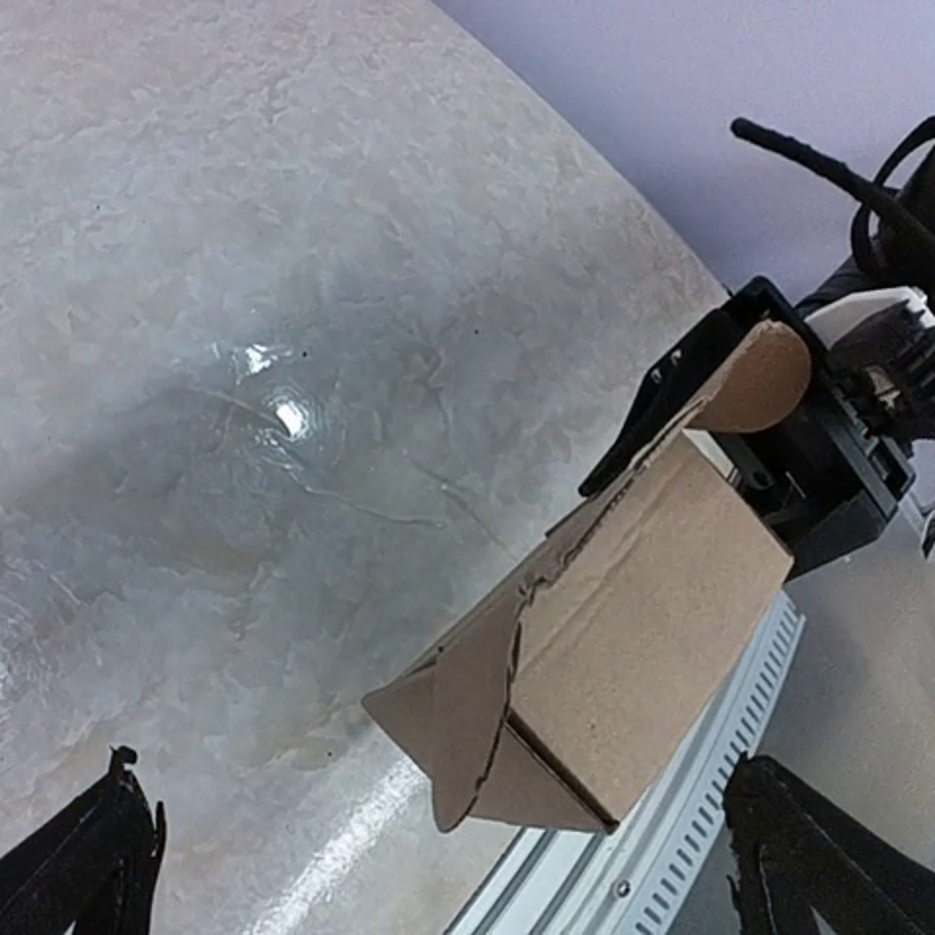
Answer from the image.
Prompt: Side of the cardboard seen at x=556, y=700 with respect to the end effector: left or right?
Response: right

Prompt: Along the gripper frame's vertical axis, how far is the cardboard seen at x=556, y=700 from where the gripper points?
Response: down 3.3 centimeters

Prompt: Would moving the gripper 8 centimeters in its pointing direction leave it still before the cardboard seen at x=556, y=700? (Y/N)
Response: N

